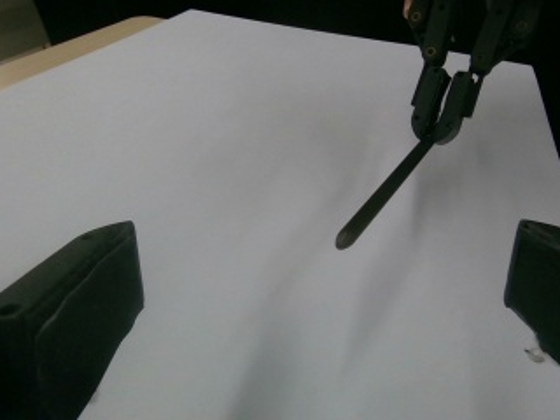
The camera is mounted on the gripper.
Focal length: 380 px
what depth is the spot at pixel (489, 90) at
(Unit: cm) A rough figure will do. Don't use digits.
Forty-two centimetres.

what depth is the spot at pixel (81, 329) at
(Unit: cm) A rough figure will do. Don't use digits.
Seven centimetres.

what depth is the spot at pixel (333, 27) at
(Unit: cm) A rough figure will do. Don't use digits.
One hundred twelve centimetres.

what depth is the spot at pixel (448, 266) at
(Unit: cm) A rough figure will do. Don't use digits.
Twenty-three centimetres.

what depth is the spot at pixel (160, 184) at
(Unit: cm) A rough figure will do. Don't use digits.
Twenty-seven centimetres.

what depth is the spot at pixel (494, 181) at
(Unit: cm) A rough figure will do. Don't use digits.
Twenty-nine centimetres.

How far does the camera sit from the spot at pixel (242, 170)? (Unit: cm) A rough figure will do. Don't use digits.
Twenty-nine centimetres.

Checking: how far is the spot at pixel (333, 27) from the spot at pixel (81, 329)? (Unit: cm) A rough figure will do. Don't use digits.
One hundred twenty-one centimetres.

